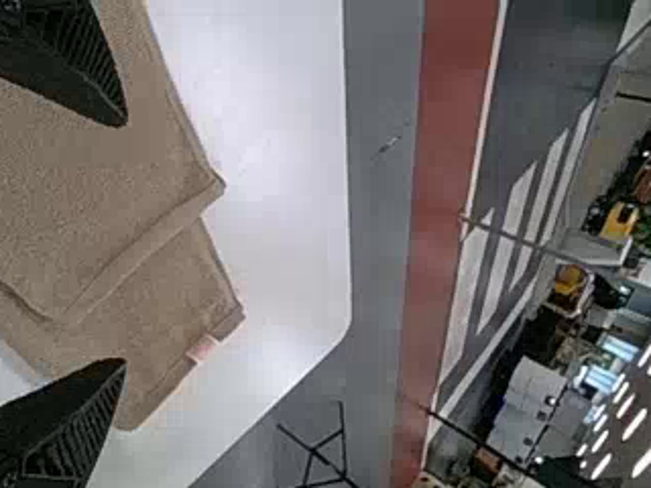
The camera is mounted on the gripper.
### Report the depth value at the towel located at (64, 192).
Depth: 1 ft.

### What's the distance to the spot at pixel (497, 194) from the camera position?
It's 13 ft away.

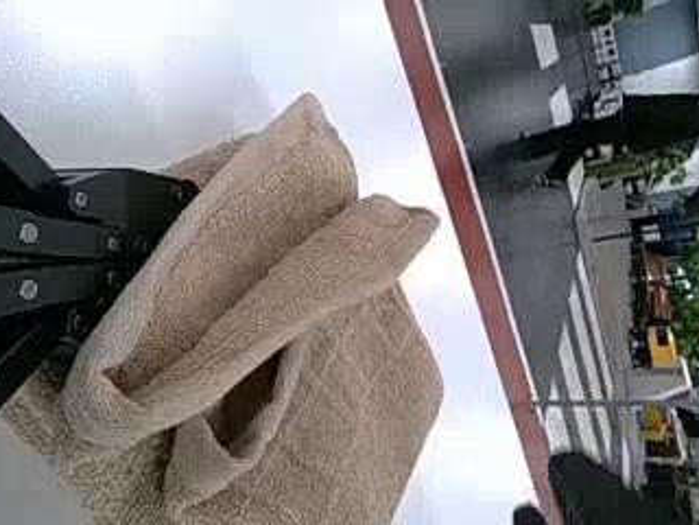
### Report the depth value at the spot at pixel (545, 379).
Depth: 12 ft.

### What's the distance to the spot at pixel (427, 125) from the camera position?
It's 9 ft away.

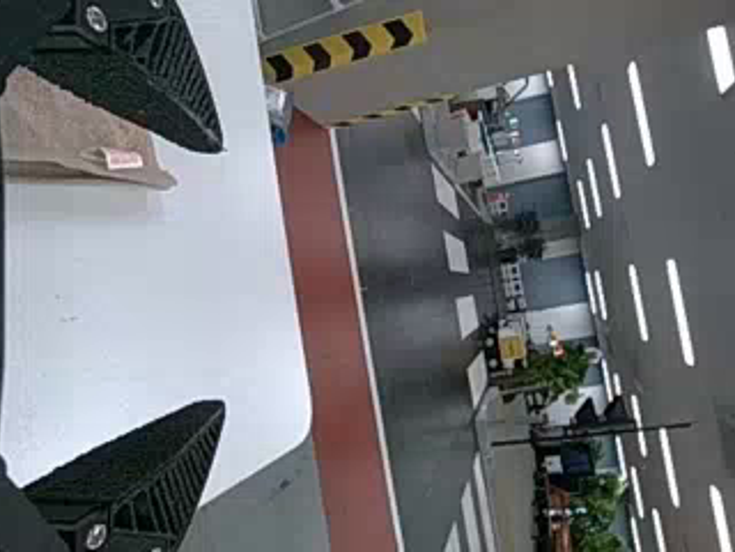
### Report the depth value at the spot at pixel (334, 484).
Depth: 8 ft.

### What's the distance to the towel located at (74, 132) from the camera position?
It's 1 ft away.

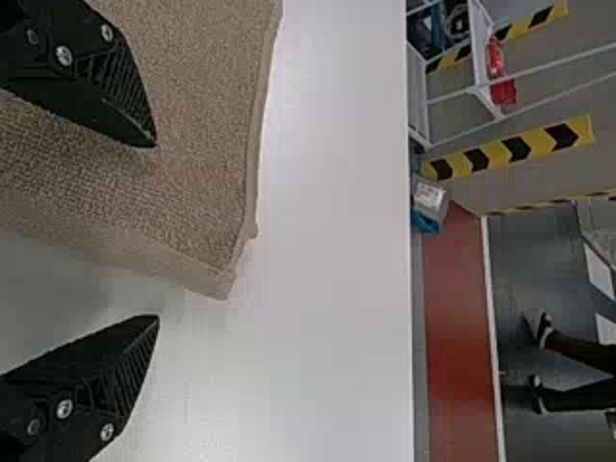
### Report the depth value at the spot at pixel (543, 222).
Depth: 14 ft.

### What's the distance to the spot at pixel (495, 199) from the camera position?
It's 8 ft away.

